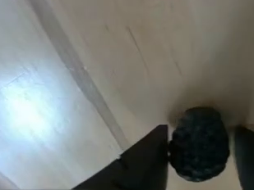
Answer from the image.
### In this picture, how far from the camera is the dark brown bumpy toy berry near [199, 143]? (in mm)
In this image, the depth of the dark brown bumpy toy berry near [199, 143] is roughly 88 mm.

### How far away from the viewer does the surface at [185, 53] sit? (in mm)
From where the picture was taken, the surface at [185, 53] is about 84 mm away.

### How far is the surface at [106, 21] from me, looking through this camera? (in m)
From where the picture was taken, the surface at [106, 21] is about 0.086 m away.

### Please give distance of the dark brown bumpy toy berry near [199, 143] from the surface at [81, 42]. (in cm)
distance from the dark brown bumpy toy berry near [199, 143] to the surface at [81, 42] is roughly 5.3 cm

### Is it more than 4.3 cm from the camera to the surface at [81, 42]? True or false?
true

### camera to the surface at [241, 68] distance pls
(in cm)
The surface at [241, 68] appears at a camera distance of 8.1 cm.

